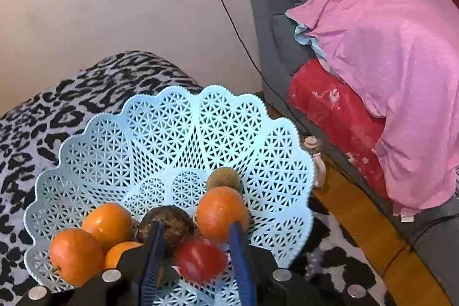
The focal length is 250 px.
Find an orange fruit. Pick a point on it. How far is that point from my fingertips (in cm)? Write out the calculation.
Where the fingertips would meet: pixel (196, 235), depth ≈ 12.9 cm
Orange fruit: pixel (220, 207), depth ≈ 15.9 cm
Forward = object depth − fingertip depth = 15.9 − 12.9 = 3.0 cm
Right of the fingertips ≈ 1.6 cm
Down from the fingertips ≈ -1.0 cm
Straight-line distance = √(forward² + right² + down²) = √(3.0² + 1.6² + (-1.0)²) = 3.5 cm
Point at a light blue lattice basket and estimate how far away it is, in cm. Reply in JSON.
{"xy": [143, 157], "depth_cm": 24.5}
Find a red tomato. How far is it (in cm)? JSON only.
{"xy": [200, 262], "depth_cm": 14.3}
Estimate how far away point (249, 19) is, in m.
1.17
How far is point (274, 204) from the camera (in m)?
0.17
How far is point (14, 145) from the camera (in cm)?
35.3
